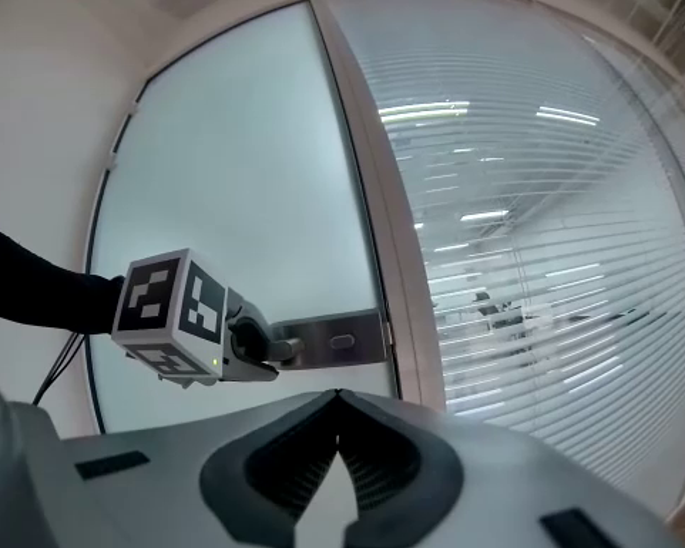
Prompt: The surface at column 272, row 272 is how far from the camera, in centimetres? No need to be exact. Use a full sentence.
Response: From the lens, the surface at column 272, row 272 is about 33 cm away.

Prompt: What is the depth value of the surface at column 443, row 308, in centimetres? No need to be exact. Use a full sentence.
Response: The surface at column 443, row 308 has a depth from the camera of 27 cm.

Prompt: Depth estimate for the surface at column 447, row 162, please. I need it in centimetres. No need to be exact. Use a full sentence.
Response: The surface at column 447, row 162 sits 29 cm from the camera.

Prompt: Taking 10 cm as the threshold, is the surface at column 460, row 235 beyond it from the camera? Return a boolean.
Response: true

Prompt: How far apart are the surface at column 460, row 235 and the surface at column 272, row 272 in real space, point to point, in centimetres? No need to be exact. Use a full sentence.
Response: Measured point to point, the surface at column 460, row 235 and the surface at column 272, row 272 are 29 cm apart.

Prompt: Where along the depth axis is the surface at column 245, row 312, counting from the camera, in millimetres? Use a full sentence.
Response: Looking through the camera, the surface at column 245, row 312 is about 236 mm away.

